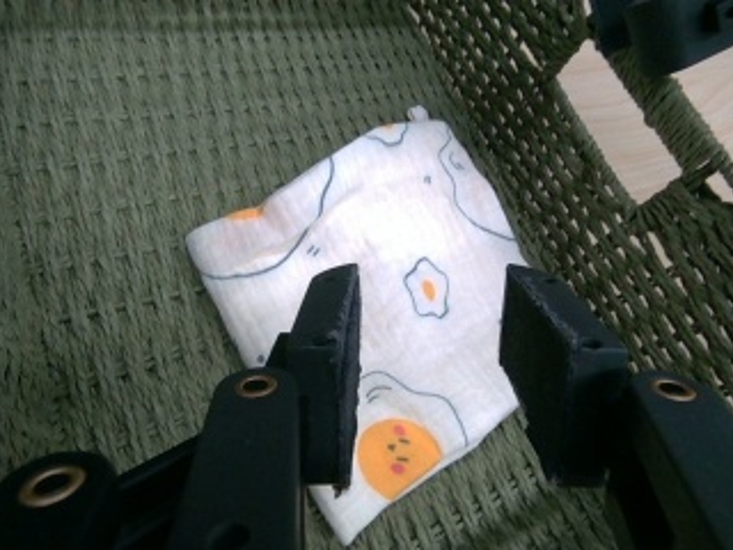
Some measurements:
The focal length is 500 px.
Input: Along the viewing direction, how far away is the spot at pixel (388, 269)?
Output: 22.9 cm
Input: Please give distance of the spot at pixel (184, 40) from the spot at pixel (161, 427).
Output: 21.1 cm
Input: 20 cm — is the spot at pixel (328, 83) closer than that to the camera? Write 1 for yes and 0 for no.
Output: 0
